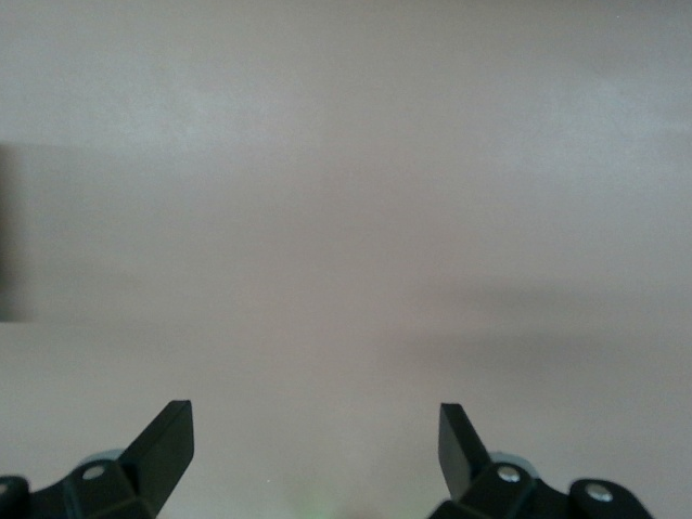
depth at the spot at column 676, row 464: 25 inches
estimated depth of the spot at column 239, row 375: 24 inches
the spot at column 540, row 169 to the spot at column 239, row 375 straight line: 20 inches
